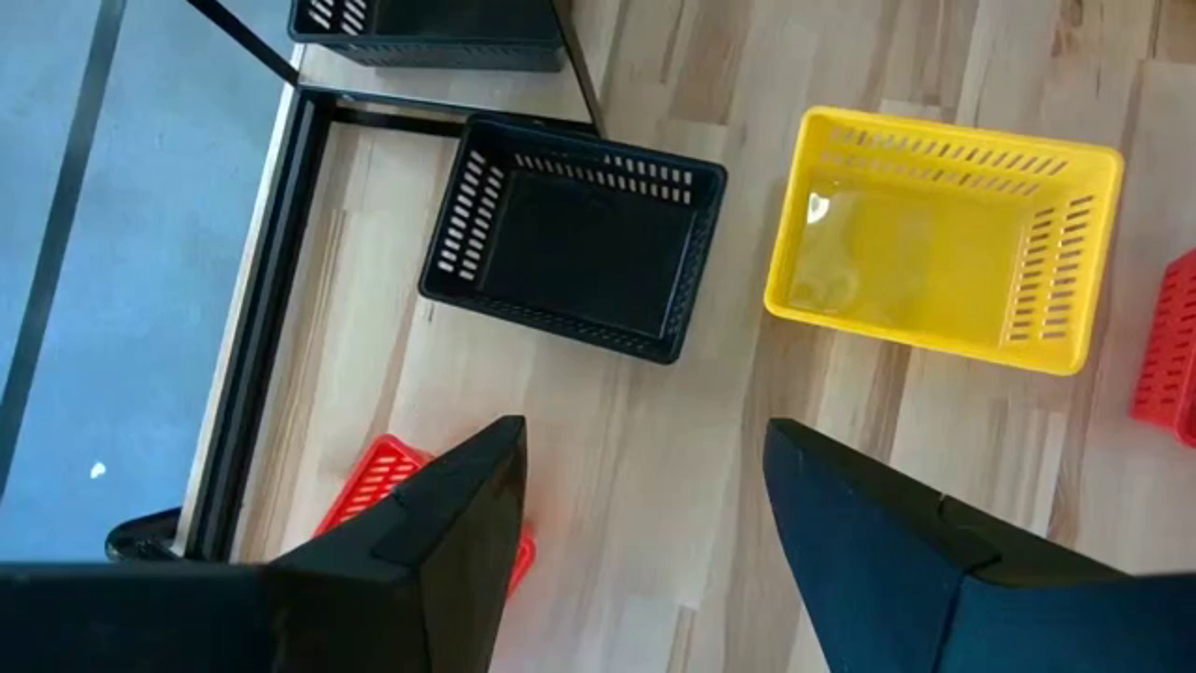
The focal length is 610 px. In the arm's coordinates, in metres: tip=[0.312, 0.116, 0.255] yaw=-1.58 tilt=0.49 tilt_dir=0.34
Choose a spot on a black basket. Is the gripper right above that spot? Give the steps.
Black basket: at (580, 214)
Where the gripper would land: (701, 420)
Error right in the picture ≈ -0.074 m
Error up in the picture ≈ 0.132 m
Picture right, in the arm's axes = (cos(yaw), sin(yaw)) = (cos(-1.58), sin(-1.58)) = (-0.009, -1.000)
Picture up, in the arm's axes = (-sin(yaw), cos(yaw)) = (1.000, -0.009)
Move = error right · picture right + error up · picture up = -0.074 · (-0.009, -1.000) + 0.132 · (1.000, -0.009) = (0.133, 0.073) m
Goal = tip + move = (0.312, 0.116) + (0.133, 0.073) = (0.445, 0.189) m
Distance to move = √(0.133² + 0.073²) = 0.152 m
Lined up (within 0.02 m)? 0.152 ≥ 0.02, so no
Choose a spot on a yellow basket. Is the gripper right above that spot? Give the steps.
Yellow basket: at (948, 217)
Where the gripper would land: (701, 420)
Error right in the picture ≈ 0.147 m
Error up in the picture ≈ 0.118 m
Picture right, in the arm's axes = (cos(yaw), sin(yaw)) = (cos(-1.58), sin(-1.58)) = (-0.009, -1.000)
Picture up, in the arm's axes = (-sin(yaw), cos(yaw)) = (1.000, -0.009)
Move = error right · picture right + error up · picture up = 0.147 · (-0.009, -1.000) + 0.118 · (1.000, -0.009) = (0.117, -0.148) m
Goal = tip + move = (0.312, 0.116) + (0.117, -0.148) = (0.429, -0.032) m
Distance to move = √(0.117² + (-0.148)²) = 0.189 m
Lined up (within 0.02 m)? 0.189 ≥ 0.02, so no
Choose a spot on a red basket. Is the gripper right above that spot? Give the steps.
Red basket: at (393, 460)
Where the gripper would land: (701, 420)
Error right in the picture ≈ -0.185 m
Error up in the picture ≈ -0.024 m
Picture right, in the arm's axes = (cos(yaw), sin(yaw)) = (cos(-1.58), sin(-1.58)) = (-0.009, -1.000)
Picture up, in the arm's axes = (-sin(yaw), cos(yaw)) = (1.000, -0.009)
Move = error right · picture right + error up · picture up = -0.185 · (-0.009, -1.000) + (-0.024) · (1.000, -0.009) = (-0.022, 0.185) m
Goal = tip + move = (0.312, 0.116) + (-0.022, 0.185) = (0.290, 0.301) m
Distance to move = √((-0.022)² + 0.185²) = 0.186 m
Lined up (within 0.02 m)? 0.186 ≥ 0.02, so no
